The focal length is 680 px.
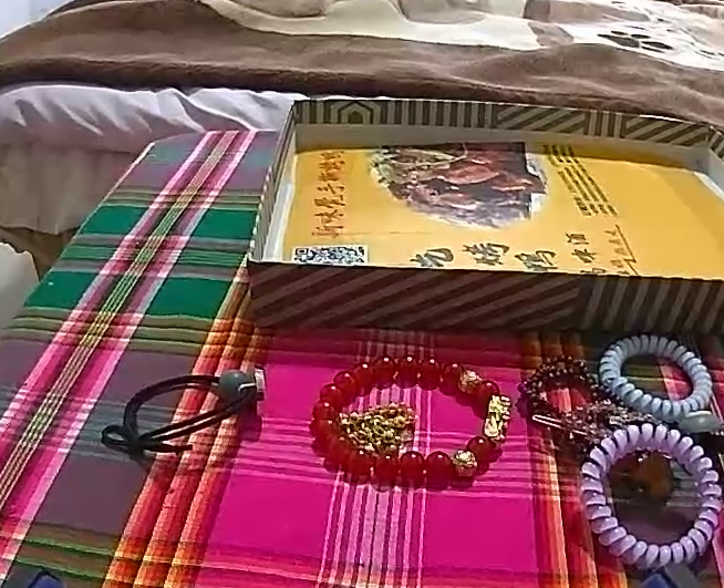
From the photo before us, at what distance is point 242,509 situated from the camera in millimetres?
225

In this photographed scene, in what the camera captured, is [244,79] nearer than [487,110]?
No

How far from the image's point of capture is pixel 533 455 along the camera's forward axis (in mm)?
248

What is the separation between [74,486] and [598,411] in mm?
202

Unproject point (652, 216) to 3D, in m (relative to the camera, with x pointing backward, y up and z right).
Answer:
(-0.411, 0.054, 0.187)

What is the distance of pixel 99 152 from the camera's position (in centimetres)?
70.3

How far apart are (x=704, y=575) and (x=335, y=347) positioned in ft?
0.591

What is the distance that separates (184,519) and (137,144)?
1.847ft

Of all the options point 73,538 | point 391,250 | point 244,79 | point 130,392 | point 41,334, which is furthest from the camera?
point 244,79

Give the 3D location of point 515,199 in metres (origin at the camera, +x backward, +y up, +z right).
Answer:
(-0.417, 0.060, 0.095)

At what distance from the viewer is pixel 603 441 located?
0.225 meters

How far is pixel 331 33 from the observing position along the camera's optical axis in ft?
3.109

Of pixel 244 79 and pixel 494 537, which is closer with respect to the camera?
pixel 494 537

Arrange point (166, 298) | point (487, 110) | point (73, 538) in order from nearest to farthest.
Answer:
point (73, 538) → point (166, 298) → point (487, 110)

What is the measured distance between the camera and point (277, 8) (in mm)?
955

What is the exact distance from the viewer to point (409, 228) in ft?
1.255

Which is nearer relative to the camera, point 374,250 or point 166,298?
point 166,298

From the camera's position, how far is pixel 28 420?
0.259 m

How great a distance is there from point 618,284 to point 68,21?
807 millimetres

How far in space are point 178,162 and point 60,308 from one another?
185 millimetres

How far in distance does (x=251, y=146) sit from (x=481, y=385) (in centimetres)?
29.9

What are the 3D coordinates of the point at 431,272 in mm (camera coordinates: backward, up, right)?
(-291, 9, 30)

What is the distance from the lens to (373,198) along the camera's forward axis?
0.415 metres
